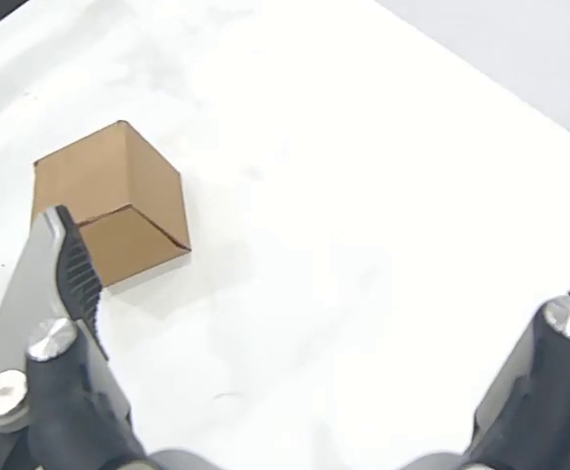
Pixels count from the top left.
A straight line from the surface at (210, 358) to the surface at (471, 205) would be 0.209 m long.
From the viewpoint of this photo, the surface at (471, 205) is 0.311 m away.
Measured point to point, the surface at (466, 405) and the surface at (251, 385) are 0.137 m apart.
